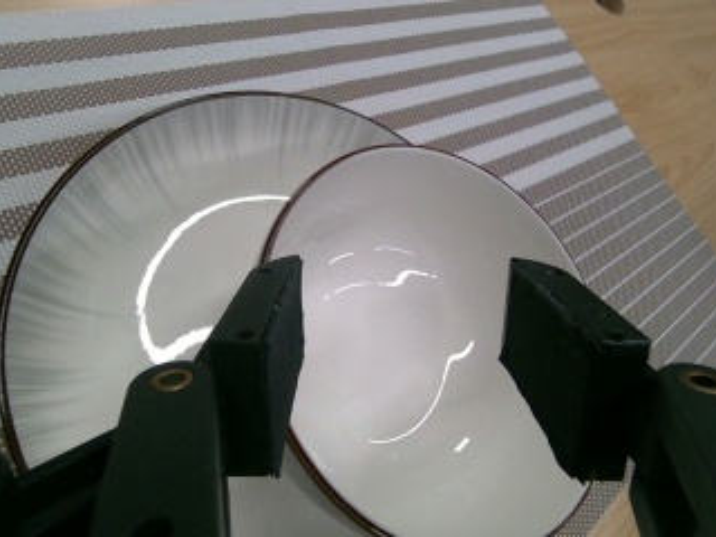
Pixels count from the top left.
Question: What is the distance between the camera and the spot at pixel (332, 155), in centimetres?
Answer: Approximately 20.8 cm

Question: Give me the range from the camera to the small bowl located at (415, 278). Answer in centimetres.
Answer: Approximately 20.1 cm

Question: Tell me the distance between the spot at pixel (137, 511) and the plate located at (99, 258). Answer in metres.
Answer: Approximately 0.130 m

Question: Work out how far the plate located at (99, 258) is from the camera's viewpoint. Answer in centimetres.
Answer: Approximately 15.9 cm

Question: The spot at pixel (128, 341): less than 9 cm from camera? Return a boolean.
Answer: False

